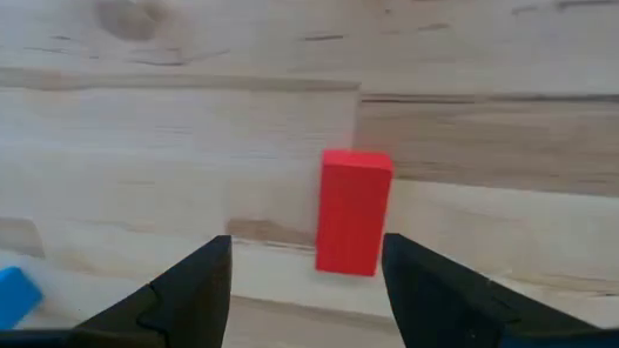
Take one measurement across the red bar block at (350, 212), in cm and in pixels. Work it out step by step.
Real span: about 2.8 cm
Edges: (319, 210), (384, 215)
Apparent span = sqrt((384 - 319)^2 + (215 - 210)^2) = 65 px
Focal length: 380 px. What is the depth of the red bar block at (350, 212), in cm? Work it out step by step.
Distance = focal length * real span / apparent span = 380 * 2.8 / 65 = 16.4 cm
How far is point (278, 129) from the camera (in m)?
0.178
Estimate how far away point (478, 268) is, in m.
0.193
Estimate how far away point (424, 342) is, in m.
0.081
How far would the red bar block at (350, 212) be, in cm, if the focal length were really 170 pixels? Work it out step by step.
Distance = focal length * real span / apparent span = 170 * 2.8 / 65 = 7.3 cm
